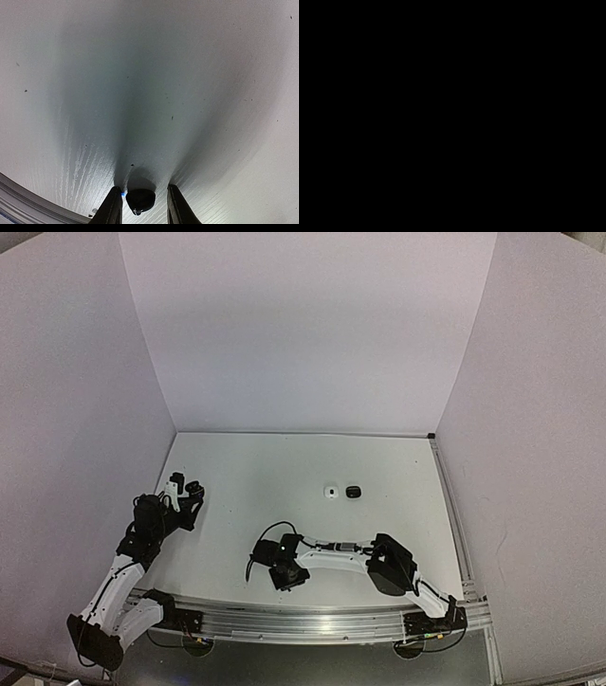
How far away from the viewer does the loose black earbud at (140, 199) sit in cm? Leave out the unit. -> 9.0
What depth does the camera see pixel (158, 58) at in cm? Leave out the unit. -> 6.0
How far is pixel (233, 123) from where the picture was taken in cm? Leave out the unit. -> 7.2
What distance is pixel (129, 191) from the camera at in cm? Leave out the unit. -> 9.5
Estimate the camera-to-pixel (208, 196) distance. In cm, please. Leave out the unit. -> 9.7
